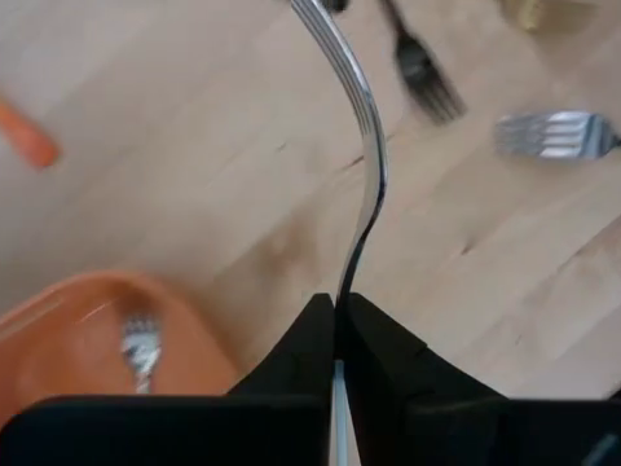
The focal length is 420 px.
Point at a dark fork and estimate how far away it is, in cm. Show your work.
Position in the image: (430, 88)
Endpoints: (400, 71), (430, 52)
Span in the image = √((430 − 400)² + (71 − 52)²) = 36 px
Physical span ≈ 2.2 cm
Distance from the camera = focal length × physical span ÷ span in the image = 420 × 2.2 ÷ 36 = 25.7 cm
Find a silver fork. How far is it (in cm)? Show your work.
Position in the image: (554, 135)
Endpoints: (600, 115), (600, 157)
Span in the image = 157 − 115 = 42 px
Physical span ≈ 2.4 cm
Distance from the camera = focal length × physical span ÷ span in the image = 420 × 2.4 ÷ 42 = 24.0 cm
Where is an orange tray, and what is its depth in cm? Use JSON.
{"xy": [42, 355], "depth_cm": 25.1}
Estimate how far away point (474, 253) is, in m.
0.272
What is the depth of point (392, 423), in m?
0.063
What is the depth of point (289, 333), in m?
0.080
